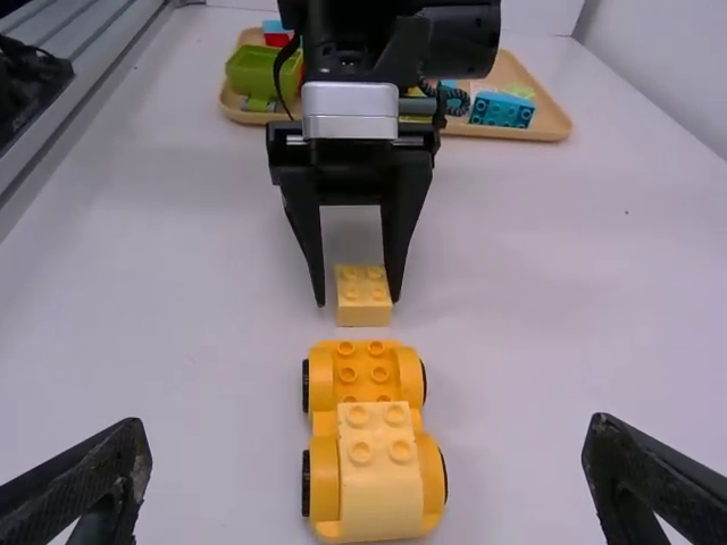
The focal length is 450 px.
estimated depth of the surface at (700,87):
554 mm
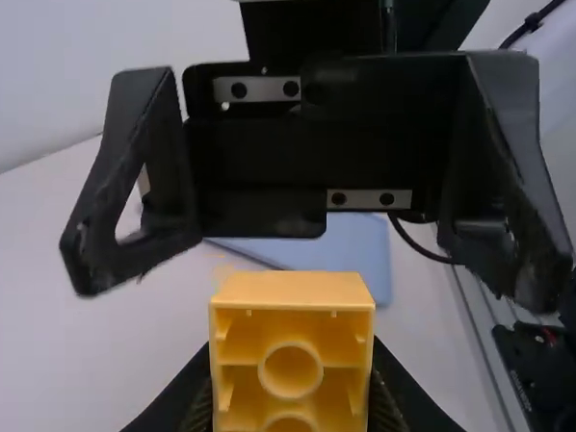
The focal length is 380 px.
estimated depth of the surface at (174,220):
128 mm
